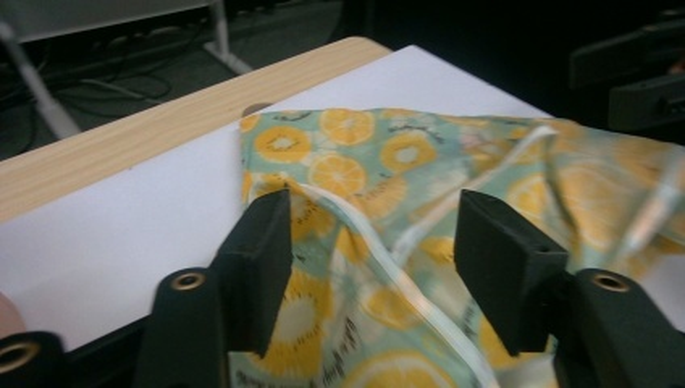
**does point [20, 50] sit closer to the lens than the wooden strip at [138, 136] does
Answer yes or no. Don't guess: give NOT_FOUND if it isn't shown.**
No

**Order point [218, 173] and point [228, 109] by distance to the camera: which is closest?**
Point [218, 173]

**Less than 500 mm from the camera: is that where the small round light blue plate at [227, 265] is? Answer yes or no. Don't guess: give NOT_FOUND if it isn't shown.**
NOT_FOUND

**Which has more distance from the camera: point [196, 251] or point [256, 110]?**
Point [256, 110]

